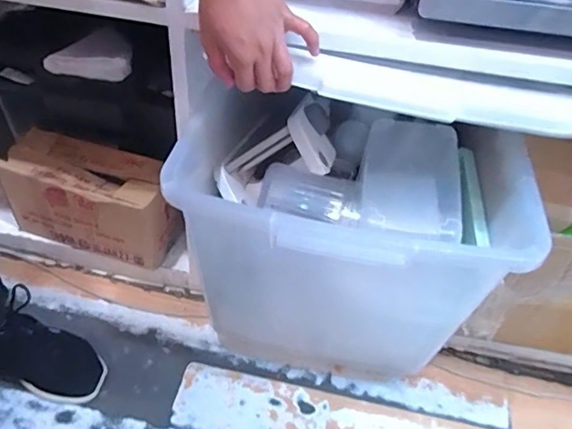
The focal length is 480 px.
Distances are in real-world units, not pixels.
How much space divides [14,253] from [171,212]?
0.31m

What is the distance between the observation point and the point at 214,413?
657 millimetres

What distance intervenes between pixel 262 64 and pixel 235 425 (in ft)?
1.57

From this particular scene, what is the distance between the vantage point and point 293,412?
0.67 meters

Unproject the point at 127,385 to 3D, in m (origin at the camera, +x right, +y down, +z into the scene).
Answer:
(-0.232, 0.249, 0.681)

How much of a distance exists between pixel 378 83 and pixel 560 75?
0.561ft

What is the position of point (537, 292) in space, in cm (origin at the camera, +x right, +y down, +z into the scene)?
(29.8, 9.3, 57.4)

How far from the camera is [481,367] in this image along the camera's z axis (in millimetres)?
752

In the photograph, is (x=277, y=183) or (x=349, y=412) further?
(x=349, y=412)

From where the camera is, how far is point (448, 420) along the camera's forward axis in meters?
0.69

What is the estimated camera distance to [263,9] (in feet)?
1.42

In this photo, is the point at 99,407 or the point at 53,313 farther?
the point at 53,313

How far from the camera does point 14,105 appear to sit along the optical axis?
0.76 m

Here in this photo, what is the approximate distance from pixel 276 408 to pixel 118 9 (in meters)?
0.55

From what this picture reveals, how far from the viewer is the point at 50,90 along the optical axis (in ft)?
2.39

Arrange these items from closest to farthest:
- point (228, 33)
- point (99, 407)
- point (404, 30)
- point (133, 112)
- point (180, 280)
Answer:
point (228, 33) → point (404, 30) → point (99, 407) → point (133, 112) → point (180, 280)

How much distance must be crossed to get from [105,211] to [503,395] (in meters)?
0.66

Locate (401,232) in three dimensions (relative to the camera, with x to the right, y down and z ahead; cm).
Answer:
(11.7, 1.8, 48.7)

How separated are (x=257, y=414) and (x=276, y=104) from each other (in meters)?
0.49

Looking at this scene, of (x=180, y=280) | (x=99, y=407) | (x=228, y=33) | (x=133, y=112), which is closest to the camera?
(x=228, y=33)

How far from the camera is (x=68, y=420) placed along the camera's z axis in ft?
2.07

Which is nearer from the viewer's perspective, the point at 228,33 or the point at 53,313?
the point at 228,33

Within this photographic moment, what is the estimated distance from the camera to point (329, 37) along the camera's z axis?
1.592ft
